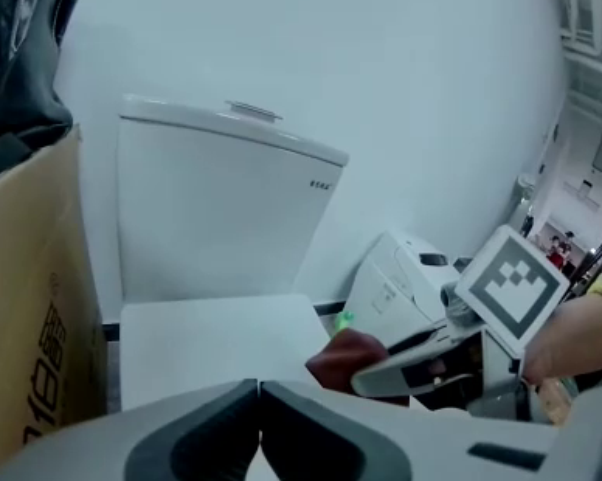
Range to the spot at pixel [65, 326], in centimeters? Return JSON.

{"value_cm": 24.1}

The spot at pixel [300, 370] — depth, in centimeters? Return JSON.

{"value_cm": 34.0}

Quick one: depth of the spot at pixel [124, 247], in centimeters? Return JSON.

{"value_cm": 28.4}

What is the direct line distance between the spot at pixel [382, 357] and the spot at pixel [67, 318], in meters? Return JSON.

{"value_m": 0.460}

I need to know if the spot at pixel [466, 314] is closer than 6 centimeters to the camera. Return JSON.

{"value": false}

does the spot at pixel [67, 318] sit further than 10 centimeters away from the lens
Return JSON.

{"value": true}

